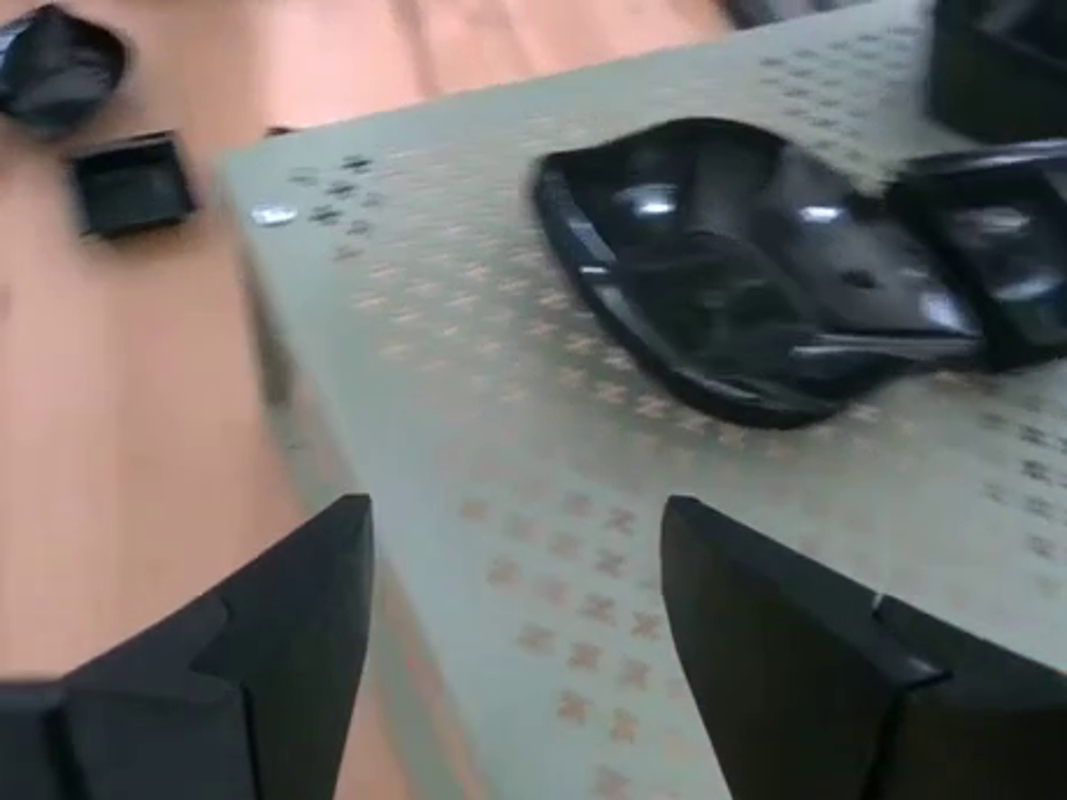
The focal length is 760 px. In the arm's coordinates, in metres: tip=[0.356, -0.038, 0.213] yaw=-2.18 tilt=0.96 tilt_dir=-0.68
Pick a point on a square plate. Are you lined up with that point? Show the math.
Square plate: pixel (1047, 215)
Where the gripper would land, going straight down: (462, 660)
Gap right in the image ≈ 0.174 m
Gap up in the image ≈ 0.129 m
Image right, in the arm's axes = (cos(yaw), sin(yaw)) = (cos(-2.18), sin(-2.18)) = (-0.572, -0.820)
Image up, in the arm's axes = (-sin(yaw), cos(yaw)) = (0.820, -0.572)
Move = gap right × image right + gap up × image up = 0.174 × (-0.572, -0.820) + 0.129 × (0.820, -0.572) = (0.006, -0.216) m
Target = tip + move = (0.356, -0.038) + (0.006, -0.216) = (0.362, -0.254) m
Length of the move = √(0.006² + (-0.216)²) = 0.216 m
Lined up (within 0.02 m)? 0.216 ≥ 0.02, so no
